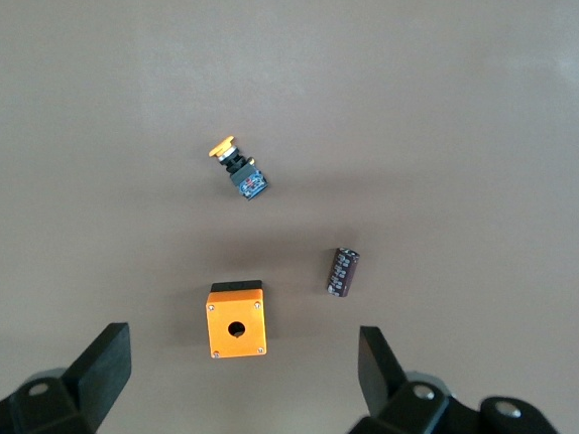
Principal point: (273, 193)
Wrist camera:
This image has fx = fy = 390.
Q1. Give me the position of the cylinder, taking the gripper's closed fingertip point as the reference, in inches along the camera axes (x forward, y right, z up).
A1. [14.3, 4.1, -1.8]

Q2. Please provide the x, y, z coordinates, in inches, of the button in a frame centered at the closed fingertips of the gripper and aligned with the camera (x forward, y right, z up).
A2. [13.0, -1.3, 3.5]

